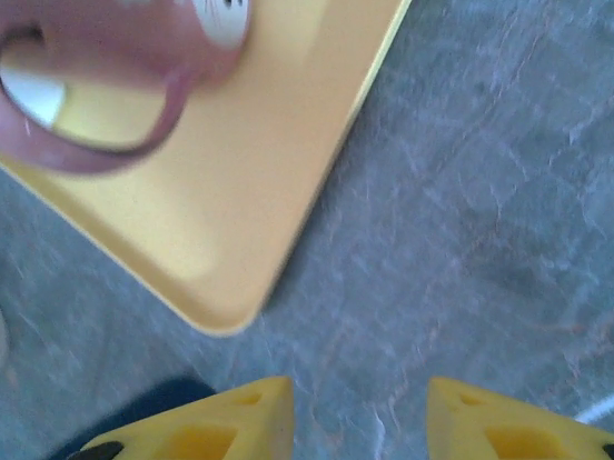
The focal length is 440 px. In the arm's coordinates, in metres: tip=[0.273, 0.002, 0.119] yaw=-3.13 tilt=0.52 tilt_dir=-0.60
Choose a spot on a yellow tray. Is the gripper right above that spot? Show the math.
Yellow tray: at (256, 171)
Spot straight below the gripper: (465, 279)
Gap right in the picture ≈ -0.104 m
Gap up in the picture ≈ 0.045 m
Picture right, in the arm's axes = (cos(yaw), sin(yaw)) = (cos(-3.13), sin(-3.13)) = (-1.000, -0.012)
Picture up, in the arm's axes = (-sin(yaw), cos(yaw)) = (0.012, -1.000)
Move = gap right × picture right + gap up × picture up = -0.104 × (-1.000, -0.012) + 0.045 × (0.012, -1.000) = (0.105, -0.044) m
Goal = tip + move = (0.273, 0.002) + (0.105, -0.044) = (0.378, -0.042) m
Distance to move = √(0.105² + (-0.044)²) = 0.114 m
Lined up (within 0.02 m)? 0.114 ≥ 0.02, so no
